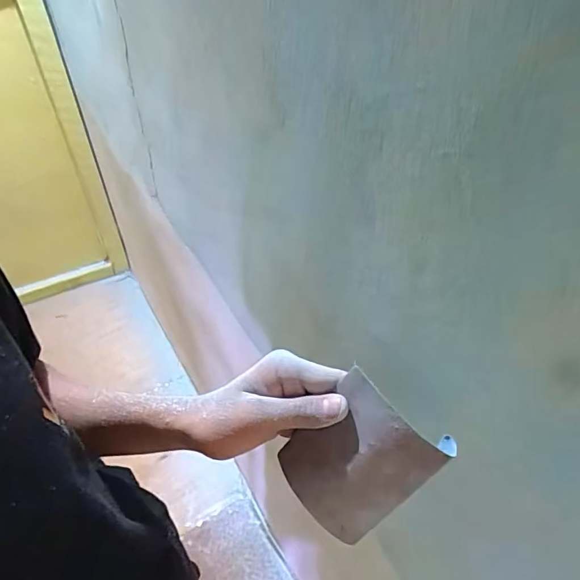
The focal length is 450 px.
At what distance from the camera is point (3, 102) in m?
1.417

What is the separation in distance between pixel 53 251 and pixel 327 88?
183.8 cm

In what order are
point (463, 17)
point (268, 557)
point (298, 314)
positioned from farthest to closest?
point (268, 557)
point (298, 314)
point (463, 17)

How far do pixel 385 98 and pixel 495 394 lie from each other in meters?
0.190

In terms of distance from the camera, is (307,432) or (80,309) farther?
(80,309)

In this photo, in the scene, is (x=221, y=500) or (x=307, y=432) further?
(x=221, y=500)

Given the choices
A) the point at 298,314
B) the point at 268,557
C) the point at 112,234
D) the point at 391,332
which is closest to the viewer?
the point at 391,332

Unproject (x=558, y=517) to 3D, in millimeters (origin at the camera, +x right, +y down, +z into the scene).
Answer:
(160, 136, 269)

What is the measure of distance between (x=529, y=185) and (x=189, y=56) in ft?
1.528

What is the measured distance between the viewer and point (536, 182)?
7.95 inches

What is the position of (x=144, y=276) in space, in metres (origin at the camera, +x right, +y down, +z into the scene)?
(-0.629, -0.060, 1.953)

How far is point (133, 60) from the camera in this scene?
0.703m

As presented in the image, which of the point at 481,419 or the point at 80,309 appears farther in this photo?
the point at 80,309

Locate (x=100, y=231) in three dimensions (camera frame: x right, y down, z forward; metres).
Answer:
(-0.776, -0.241, 1.854)

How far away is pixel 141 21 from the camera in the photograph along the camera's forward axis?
0.628 m

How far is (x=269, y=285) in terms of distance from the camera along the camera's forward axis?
0.586 meters

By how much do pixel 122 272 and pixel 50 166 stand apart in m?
0.510

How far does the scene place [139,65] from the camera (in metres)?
0.686

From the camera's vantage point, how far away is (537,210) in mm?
207

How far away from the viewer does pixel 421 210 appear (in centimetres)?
27.0

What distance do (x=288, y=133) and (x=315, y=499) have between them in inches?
11.32

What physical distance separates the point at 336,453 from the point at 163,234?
1.660 metres

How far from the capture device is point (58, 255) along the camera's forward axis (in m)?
1.864
